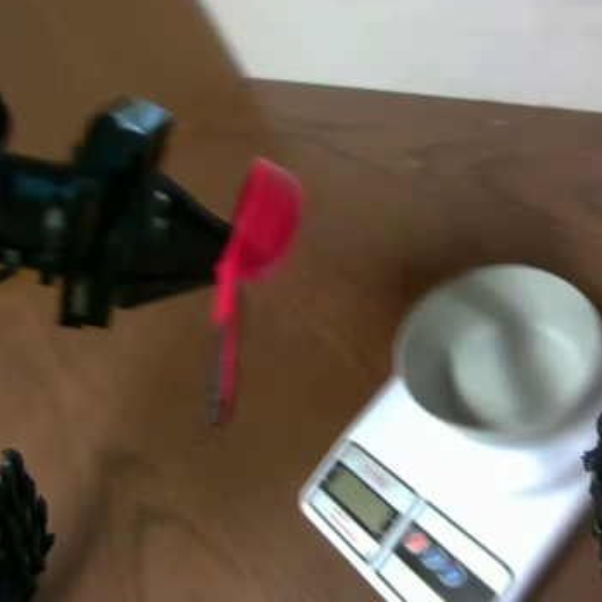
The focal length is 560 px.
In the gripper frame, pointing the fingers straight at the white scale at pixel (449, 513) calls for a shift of 9.4 cm to the right and 20.0 cm down.
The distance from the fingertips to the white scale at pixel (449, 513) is 28.9 cm.
